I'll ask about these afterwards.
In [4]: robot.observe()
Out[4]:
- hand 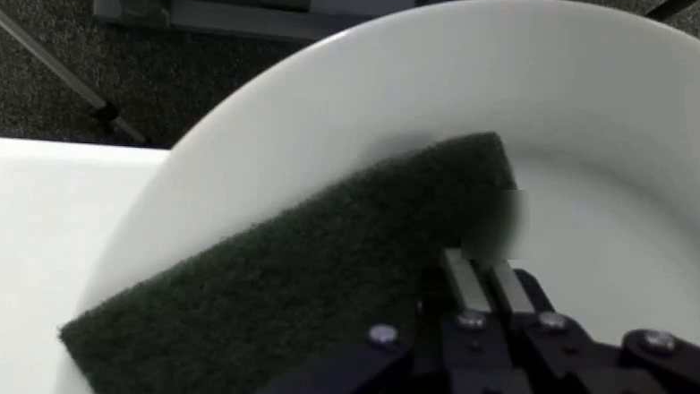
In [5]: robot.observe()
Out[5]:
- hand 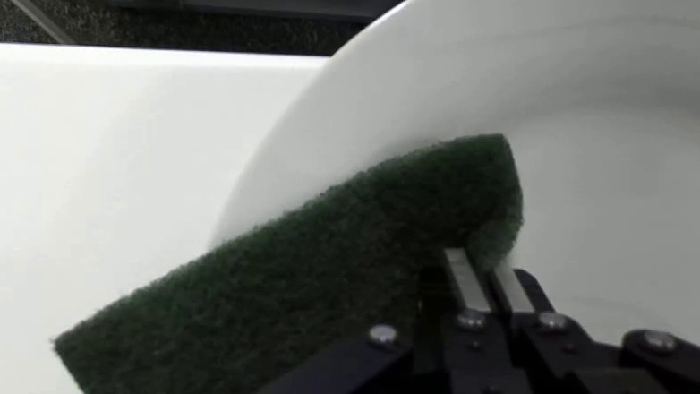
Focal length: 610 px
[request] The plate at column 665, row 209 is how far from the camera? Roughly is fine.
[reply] About 186 mm.
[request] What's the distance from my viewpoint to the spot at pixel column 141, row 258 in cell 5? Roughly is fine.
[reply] Depth: 171 mm.
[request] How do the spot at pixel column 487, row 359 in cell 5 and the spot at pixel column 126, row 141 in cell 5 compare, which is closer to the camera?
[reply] The spot at pixel column 487, row 359 in cell 5 is closer.
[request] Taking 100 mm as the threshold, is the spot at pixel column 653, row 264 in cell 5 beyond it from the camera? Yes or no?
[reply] yes
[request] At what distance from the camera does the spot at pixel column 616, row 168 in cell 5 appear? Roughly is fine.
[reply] Depth: 184 mm.
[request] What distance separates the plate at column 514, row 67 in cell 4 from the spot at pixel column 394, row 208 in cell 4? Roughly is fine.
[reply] They're about 48 mm apart.
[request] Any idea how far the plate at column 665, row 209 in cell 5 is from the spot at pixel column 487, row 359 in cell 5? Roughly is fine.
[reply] About 105 mm apart.
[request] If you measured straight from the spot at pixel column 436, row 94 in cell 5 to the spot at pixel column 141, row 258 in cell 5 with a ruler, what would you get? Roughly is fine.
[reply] My estimate is 94 mm.
